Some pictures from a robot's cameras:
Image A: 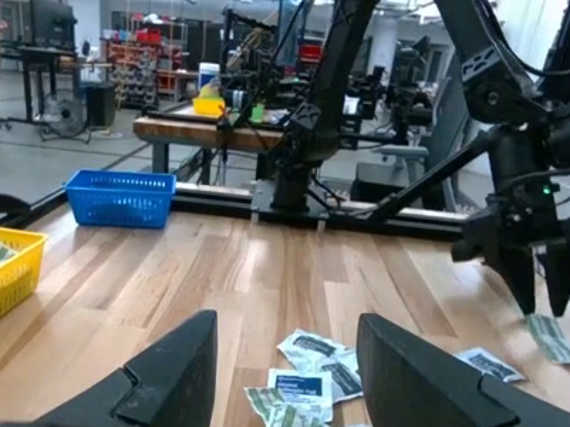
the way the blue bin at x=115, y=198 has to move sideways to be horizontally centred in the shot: right.
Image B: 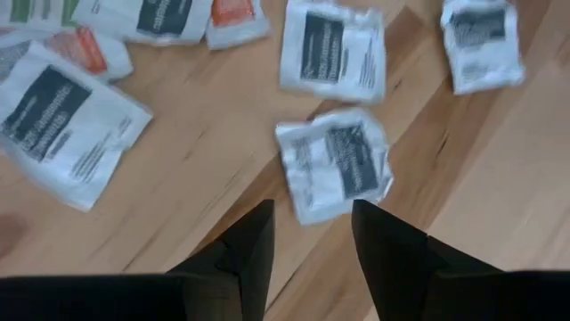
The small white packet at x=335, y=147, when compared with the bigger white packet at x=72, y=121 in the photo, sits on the right.
